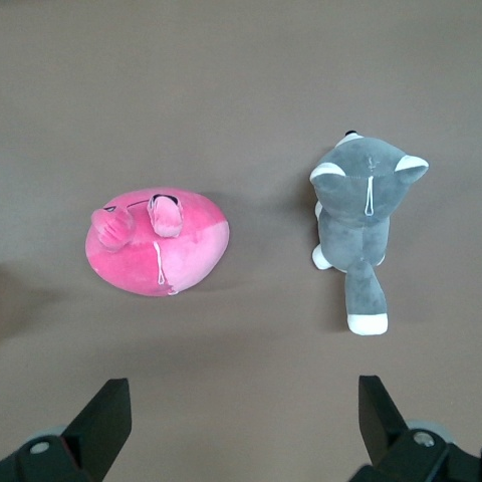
the toy @ (158, 240) position wrt fingertips: 11.8 centimetres to the left, 2.8 centimetres up, 29.6 centimetres forward
